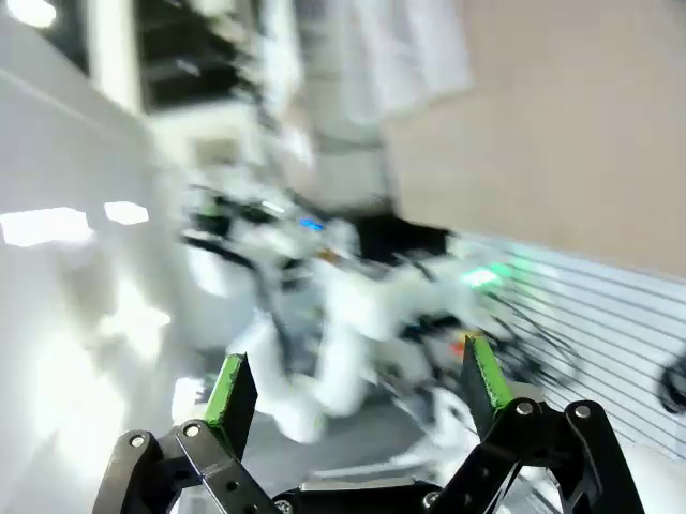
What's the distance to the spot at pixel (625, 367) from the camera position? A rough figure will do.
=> 57 centimetres
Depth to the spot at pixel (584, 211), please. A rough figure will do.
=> 47 centimetres
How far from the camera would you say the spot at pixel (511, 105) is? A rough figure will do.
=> 55 centimetres
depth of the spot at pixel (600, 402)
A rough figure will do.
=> 64 centimetres
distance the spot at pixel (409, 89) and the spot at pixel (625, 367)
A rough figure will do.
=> 76 centimetres
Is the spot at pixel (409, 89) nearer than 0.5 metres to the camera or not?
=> nope
